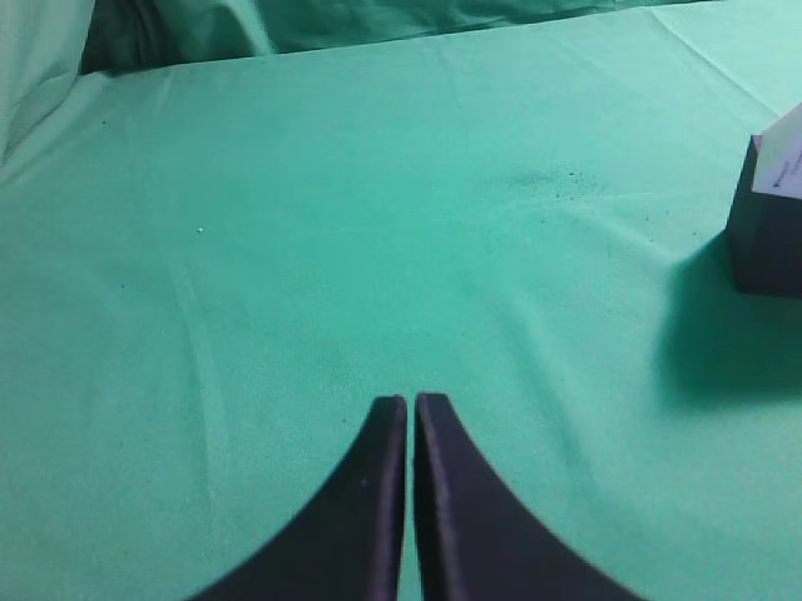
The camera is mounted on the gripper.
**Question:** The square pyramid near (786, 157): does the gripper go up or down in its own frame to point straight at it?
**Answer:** To aim directly at the square pyramid near (786, 157), the end effector must shift, in its own frame, up.

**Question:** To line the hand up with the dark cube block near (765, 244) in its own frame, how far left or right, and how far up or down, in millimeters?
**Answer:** Go 175 mm to the right and 21 mm down.

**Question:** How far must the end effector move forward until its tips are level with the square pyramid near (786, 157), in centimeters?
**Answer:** Something like 20.1 cm.

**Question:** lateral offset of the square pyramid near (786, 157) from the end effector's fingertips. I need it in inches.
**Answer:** Approximately 7.2 in to the right.

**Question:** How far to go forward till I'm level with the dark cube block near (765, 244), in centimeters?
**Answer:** Approx. 19.1 cm.

